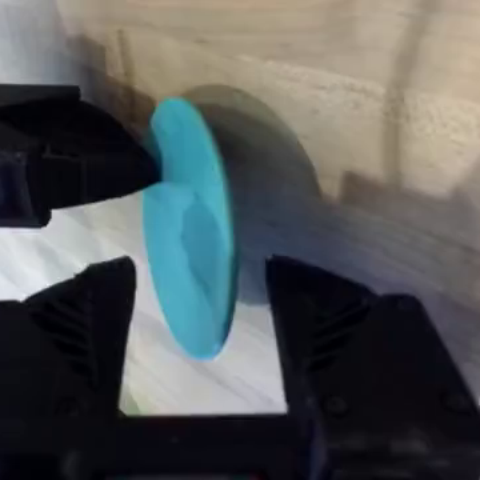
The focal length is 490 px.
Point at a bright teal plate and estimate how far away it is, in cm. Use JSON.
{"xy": [188, 231], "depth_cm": 21.5}
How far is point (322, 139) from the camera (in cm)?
18.0
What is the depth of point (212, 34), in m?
0.195
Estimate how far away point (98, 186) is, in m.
0.224
